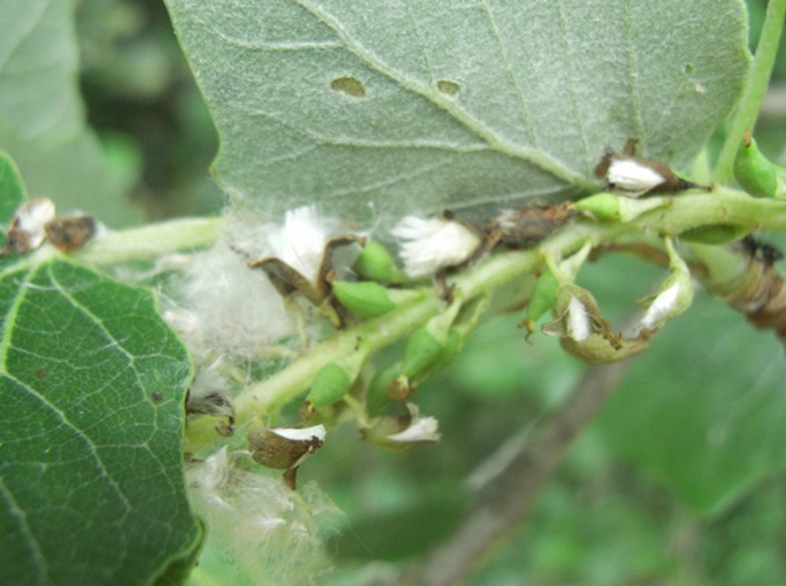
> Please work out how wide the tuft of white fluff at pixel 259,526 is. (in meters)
0.009
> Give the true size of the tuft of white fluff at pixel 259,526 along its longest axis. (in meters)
0.013
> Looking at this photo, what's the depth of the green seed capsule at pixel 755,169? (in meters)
0.085
